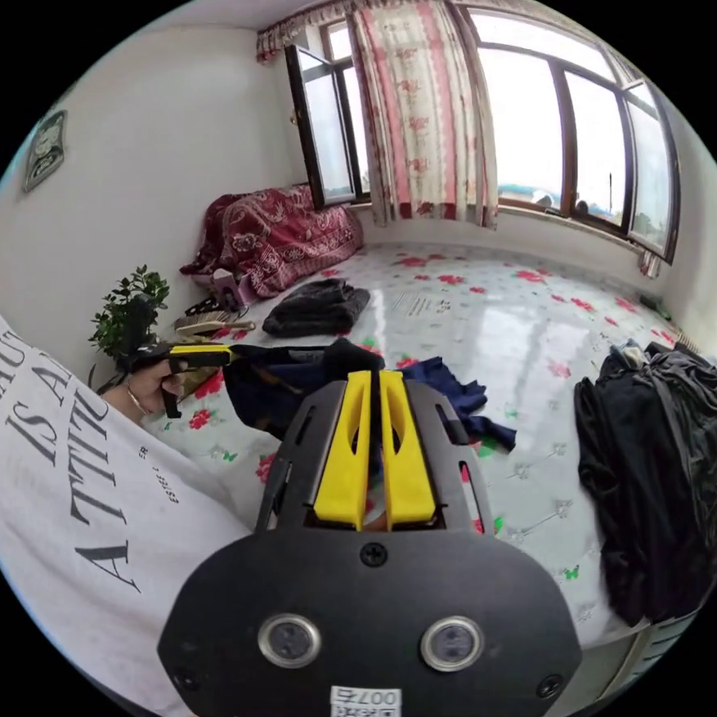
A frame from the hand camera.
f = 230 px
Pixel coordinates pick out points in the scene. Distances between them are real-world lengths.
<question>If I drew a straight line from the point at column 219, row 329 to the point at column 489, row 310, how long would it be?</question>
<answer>Approximately 155.5 centimeters.</answer>
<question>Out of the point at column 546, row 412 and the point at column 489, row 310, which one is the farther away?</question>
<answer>The point at column 489, row 310 is further.</answer>
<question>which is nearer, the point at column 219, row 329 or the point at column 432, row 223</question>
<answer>That would be the point at column 219, row 329.</answer>
